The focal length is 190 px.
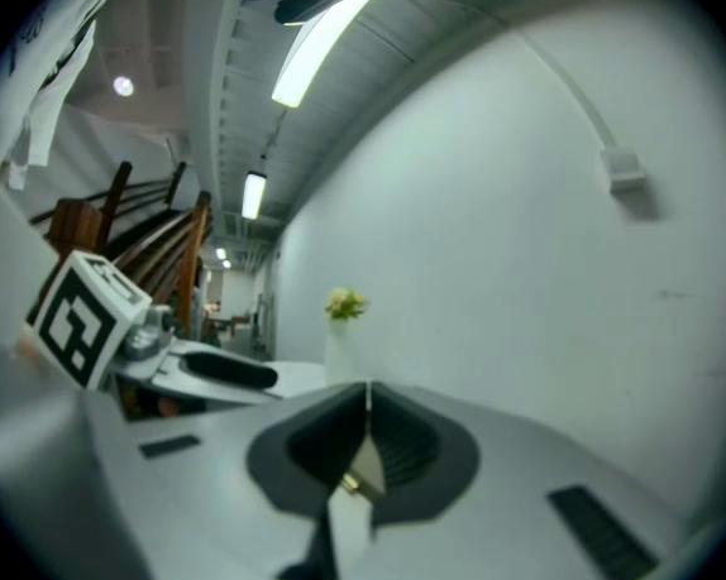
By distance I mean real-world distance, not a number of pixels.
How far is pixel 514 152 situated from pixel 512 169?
0.06 m

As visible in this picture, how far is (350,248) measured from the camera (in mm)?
1069

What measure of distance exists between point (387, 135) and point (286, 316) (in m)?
2.12

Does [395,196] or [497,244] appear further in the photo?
[395,196]

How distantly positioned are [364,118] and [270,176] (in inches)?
63.17

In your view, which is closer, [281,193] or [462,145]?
[462,145]

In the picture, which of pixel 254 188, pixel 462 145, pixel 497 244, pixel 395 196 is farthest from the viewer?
pixel 254 188

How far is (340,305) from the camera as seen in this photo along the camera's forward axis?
595 mm

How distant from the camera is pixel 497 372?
0.38 metres

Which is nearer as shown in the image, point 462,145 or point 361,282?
point 462,145

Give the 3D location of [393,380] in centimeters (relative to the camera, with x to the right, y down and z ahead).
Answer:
(11.6, 34.4, 66.8)

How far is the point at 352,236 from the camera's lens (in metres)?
1.07

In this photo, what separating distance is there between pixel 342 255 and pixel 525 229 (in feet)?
3.11

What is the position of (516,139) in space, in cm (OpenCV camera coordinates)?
(43.1, -42.9, 36.0)

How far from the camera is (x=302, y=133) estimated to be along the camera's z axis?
4.874 feet

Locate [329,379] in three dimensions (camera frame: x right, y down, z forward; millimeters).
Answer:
(-116, 308, 611)

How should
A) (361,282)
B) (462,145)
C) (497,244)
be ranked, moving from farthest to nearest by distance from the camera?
(361,282) > (462,145) > (497,244)

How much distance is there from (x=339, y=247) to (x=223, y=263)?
423.7 cm

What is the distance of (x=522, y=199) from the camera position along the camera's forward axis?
36.4cm

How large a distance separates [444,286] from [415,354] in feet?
0.81

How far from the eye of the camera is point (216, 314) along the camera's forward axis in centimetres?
375.0

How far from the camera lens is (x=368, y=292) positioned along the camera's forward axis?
0.87 m

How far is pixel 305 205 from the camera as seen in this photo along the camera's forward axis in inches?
85.48
